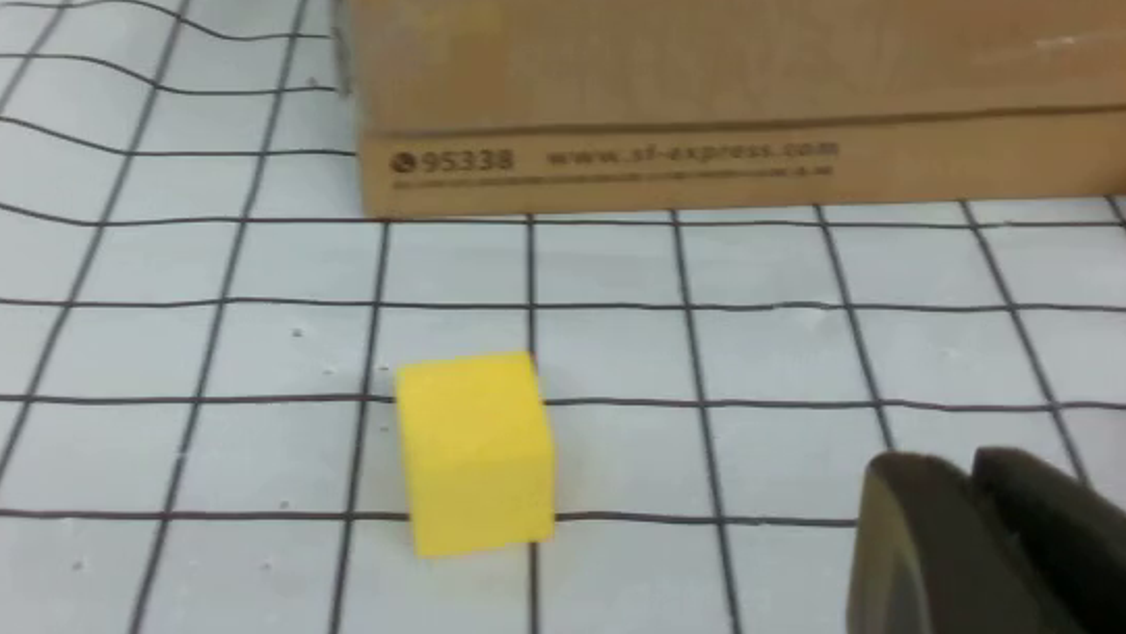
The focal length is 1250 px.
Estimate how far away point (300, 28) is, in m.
0.533
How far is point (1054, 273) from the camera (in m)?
0.408
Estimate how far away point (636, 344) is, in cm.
38.8
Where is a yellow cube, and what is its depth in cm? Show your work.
Pixel: (474, 452)
Edge pixels: (467, 358), (487, 548)
Apparent span = sqrt((487 - 467)^2 + (548 - 358)^2) = 191 px
Actual span: about 5.0 cm
Distance from the camera = focal length * actual span / apparent span = 1250 * 5.0 / 191 = 32.7 cm
